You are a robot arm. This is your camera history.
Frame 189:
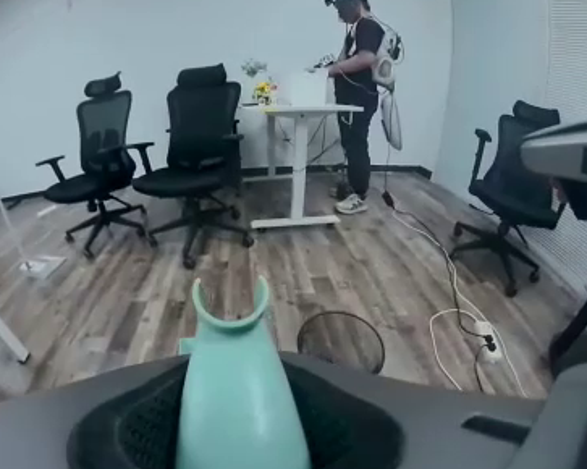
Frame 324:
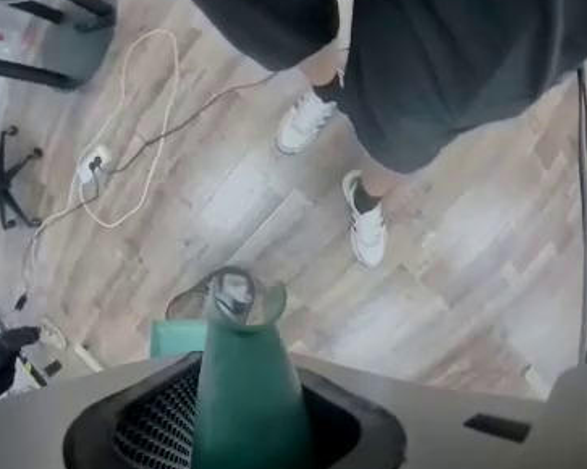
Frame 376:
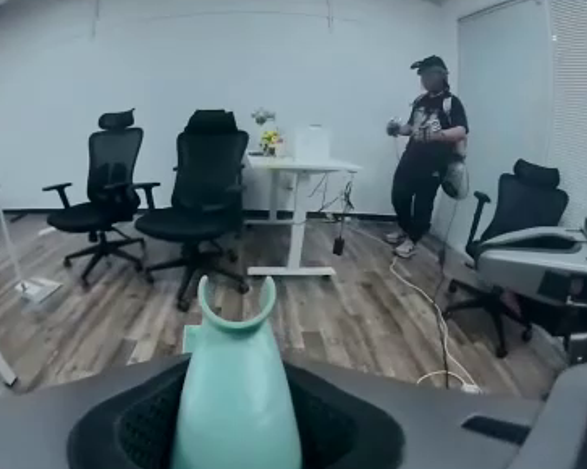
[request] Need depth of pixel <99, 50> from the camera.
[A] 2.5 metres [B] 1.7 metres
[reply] B
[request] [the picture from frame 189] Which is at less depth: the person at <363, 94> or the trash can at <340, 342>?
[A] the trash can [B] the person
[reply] A
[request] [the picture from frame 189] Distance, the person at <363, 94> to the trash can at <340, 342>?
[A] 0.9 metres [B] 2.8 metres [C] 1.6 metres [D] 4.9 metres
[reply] C
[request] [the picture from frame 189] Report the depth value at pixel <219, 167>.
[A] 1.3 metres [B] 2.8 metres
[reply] A
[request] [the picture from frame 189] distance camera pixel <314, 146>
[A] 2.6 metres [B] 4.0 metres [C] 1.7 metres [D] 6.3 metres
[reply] A
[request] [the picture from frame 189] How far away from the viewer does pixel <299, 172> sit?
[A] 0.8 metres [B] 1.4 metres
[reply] B
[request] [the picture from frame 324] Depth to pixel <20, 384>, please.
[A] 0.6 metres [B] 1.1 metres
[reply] B
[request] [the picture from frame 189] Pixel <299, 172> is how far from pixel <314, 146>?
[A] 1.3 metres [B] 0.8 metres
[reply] A
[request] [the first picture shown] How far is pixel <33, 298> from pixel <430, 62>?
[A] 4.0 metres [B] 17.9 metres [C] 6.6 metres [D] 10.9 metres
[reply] A
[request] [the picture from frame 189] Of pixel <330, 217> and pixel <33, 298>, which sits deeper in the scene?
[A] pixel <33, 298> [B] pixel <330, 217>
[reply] B
